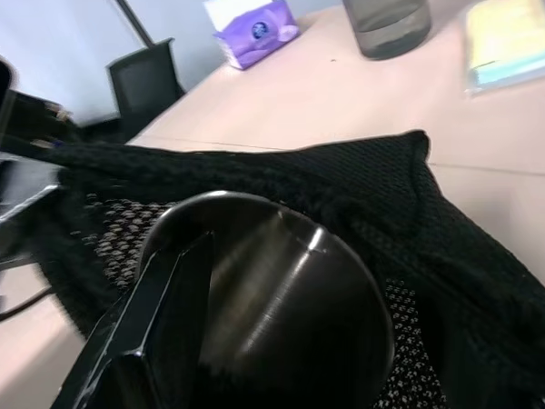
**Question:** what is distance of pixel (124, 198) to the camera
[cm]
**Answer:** I'd estimate 8.9 cm.

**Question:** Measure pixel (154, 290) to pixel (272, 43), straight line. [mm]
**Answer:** approx 607 mm

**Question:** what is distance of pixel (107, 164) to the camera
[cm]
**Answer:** Close to 8.5 cm.

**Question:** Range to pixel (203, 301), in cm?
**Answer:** Maybe 8.7 cm.

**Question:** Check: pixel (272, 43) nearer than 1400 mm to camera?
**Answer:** yes

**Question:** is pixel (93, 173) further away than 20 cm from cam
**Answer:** no

